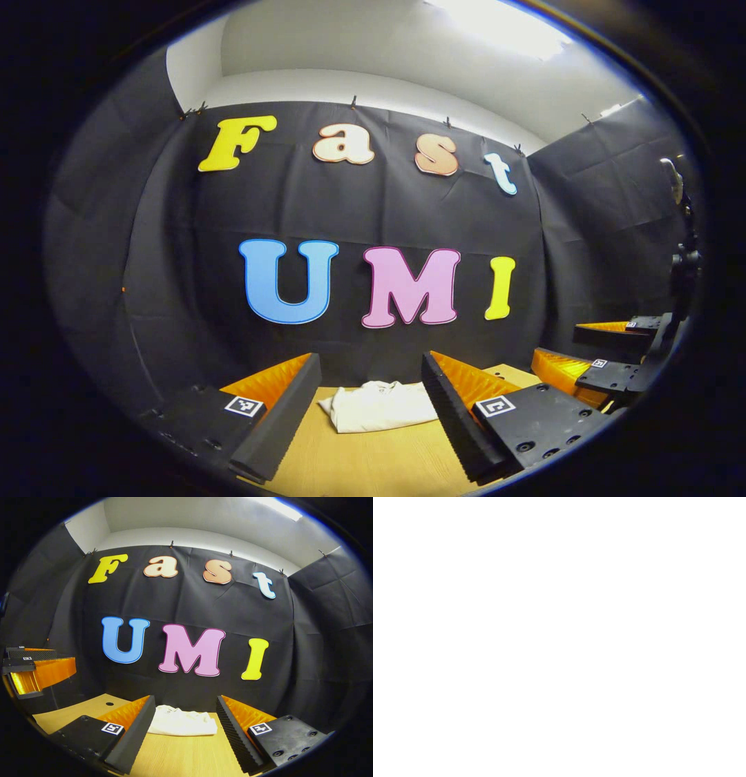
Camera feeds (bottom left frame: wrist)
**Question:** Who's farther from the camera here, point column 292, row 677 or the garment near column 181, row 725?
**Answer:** Between point column 292, row 677 and the garment near column 181, row 725, the object deeper in the scene is point column 292, row 677.

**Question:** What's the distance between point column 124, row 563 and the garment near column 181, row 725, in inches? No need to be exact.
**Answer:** A straight line from point column 124, row 563 to the garment near column 181, row 725 would be 47 inches long.

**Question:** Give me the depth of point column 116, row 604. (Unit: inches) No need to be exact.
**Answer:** The camera is separated from point column 116, row 604 by 28 inches.

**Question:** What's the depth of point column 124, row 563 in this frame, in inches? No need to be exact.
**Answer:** The distance between the lens and point column 124, row 563 is 28 inches.

